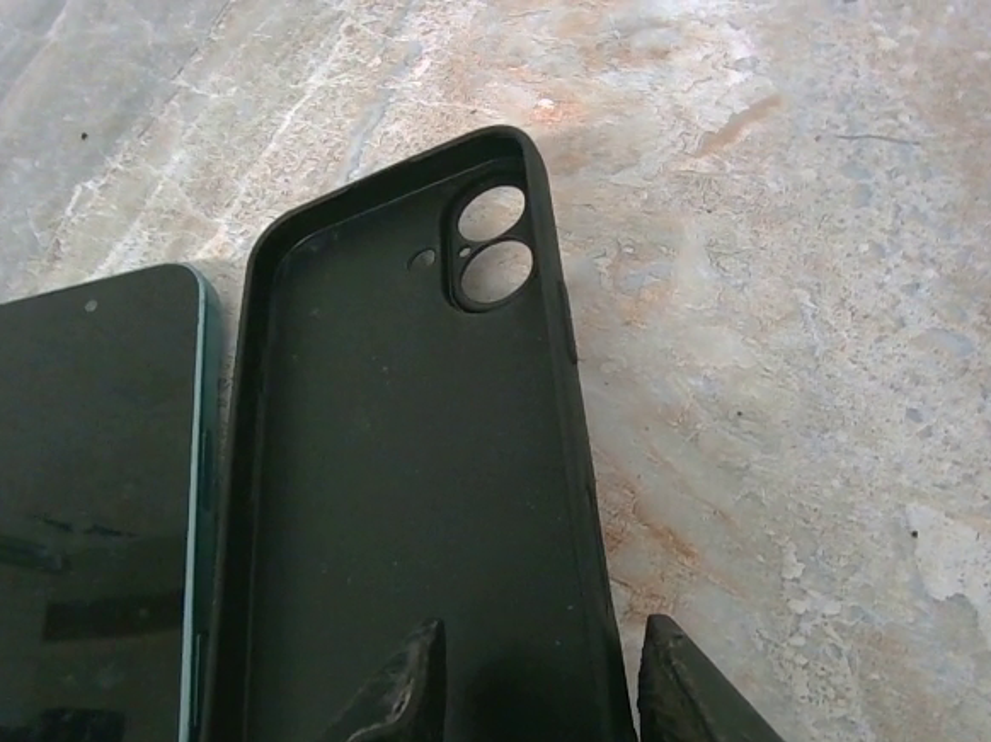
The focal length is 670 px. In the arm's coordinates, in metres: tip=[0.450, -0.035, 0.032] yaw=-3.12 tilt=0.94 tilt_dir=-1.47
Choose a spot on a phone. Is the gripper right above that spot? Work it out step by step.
Phone: at (82, 545)
Going straight down, the gripper lands at: (551, 660)
Offset right in the image ≈ -0.090 m
Offset up in the image ≈ 0.022 m
Image right, in the arm's axes = (cos(yaw), sin(yaw)) = (cos(-3.12), sin(-3.12)) = (-1.000, -0.022)
Image up, in the arm's axes = (-sin(yaw), cos(yaw)) = (0.022, -1.000)
Move = offset right × image right + offset up × image up = -0.090 × (-1.000, -0.022) + 0.022 × (0.022, -1.000) = (0.090, -0.020) m
Goal = tip + move = (0.450, -0.035) + (0.090, -0.020) = (0.540, -0.055) m
Distance to move = √(0.090² + (-0.020)²) = 0.092 m
Lined up (within 0.02 m)? 0.092 ≥ 0.02, so no
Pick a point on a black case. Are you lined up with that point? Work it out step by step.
Black case: at (406, 511)
Going straight down, the gripper lands at: (551, 660)
Offset right in the image ≈ -0.026 m
Offset up in the image ≈ 0.027 m
Image right, in the arm's axes = (cos(yaw), sin(yaw)) = (cos(-3.12), sin(-3.12)) = (-1.000, -0.022)
Image up, in the arm's axes = (-sin(yaw), cos(yaw)) = (0.022, -1.000)
Move = offset right × image right + offset up × image up = -0.026 × (-1.000, -0.022) + 0.027 × (0.022, -1.000) = (0.027, -0.026) m
Goal = tip + move = (0.450, -0.035) + (0.027, -0.026) = (0.477, -0.061) m
Distance to move = √(0.027² + (-0.026)²) = 0.037 m
Lined up (within 0.02 m)? 0.037 ≥ 0.02, so no
